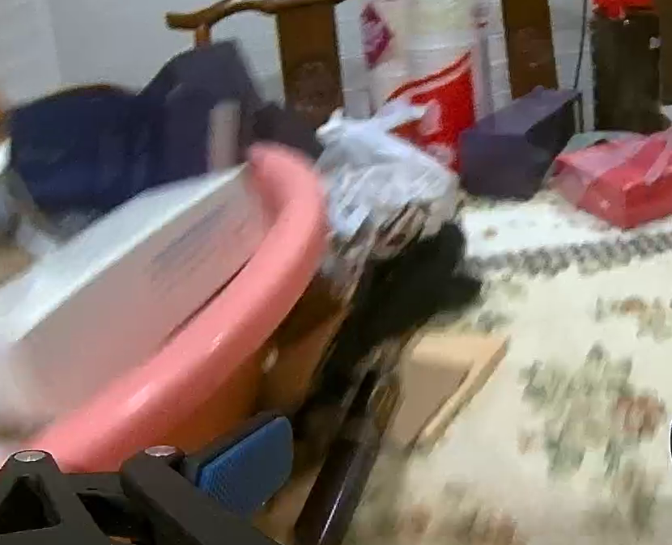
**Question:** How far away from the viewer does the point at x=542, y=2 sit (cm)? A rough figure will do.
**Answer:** Roughly 112 centimetres.

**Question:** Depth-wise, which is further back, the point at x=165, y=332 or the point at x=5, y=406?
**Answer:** The point at x=165, y=332.

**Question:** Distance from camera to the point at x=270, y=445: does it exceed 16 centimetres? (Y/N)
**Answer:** N.

